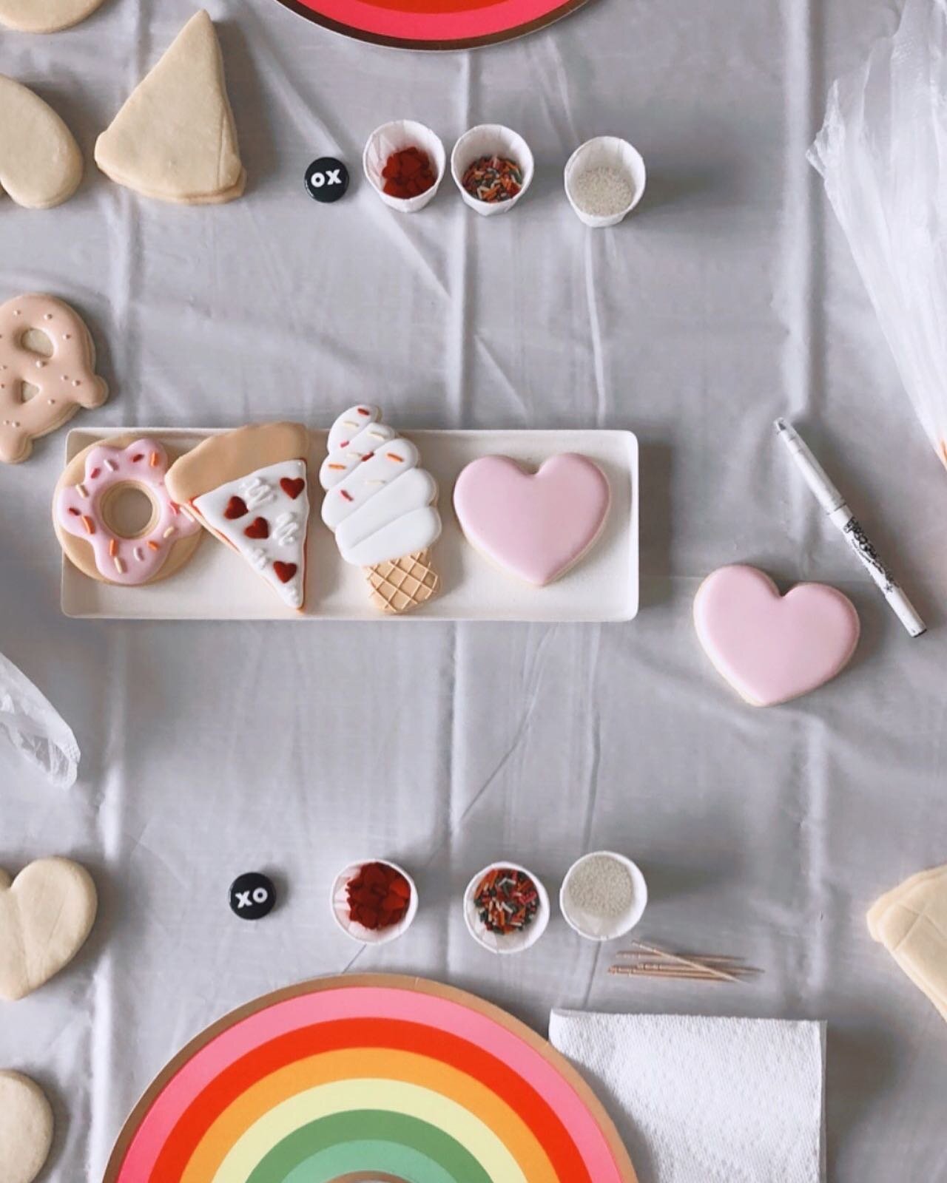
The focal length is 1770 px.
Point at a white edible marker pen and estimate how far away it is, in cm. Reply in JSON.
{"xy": [849, 528], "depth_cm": 90.4}
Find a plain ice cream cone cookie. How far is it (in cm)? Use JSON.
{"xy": [380, 508], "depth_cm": 89.4}
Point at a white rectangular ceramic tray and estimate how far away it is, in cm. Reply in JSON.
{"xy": [450, 555], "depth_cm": 91.3}
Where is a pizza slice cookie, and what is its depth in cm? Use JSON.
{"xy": [252, 500], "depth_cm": 89.0}
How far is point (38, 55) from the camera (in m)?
0.949
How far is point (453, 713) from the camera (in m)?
0.913
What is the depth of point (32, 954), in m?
0.897
